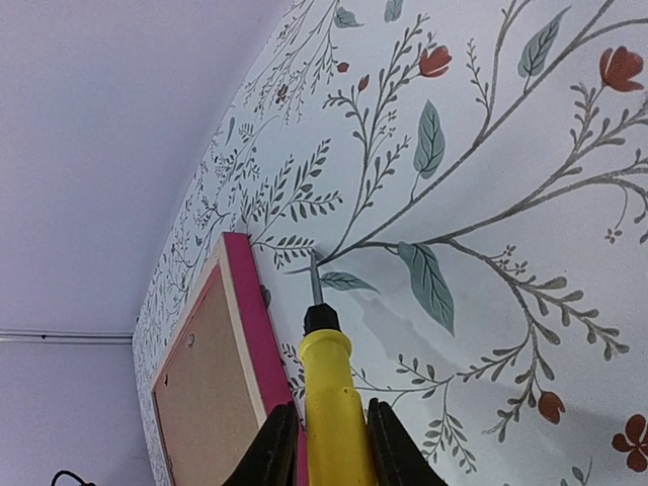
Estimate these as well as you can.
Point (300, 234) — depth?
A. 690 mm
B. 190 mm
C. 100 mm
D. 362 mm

B.

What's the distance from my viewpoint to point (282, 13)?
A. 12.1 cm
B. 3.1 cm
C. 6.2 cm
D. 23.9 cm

D.

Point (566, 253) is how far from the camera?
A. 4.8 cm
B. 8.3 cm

B.

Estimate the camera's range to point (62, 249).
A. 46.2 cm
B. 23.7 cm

A.

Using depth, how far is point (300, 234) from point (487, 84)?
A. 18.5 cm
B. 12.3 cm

B.

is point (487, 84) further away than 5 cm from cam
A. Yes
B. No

A.

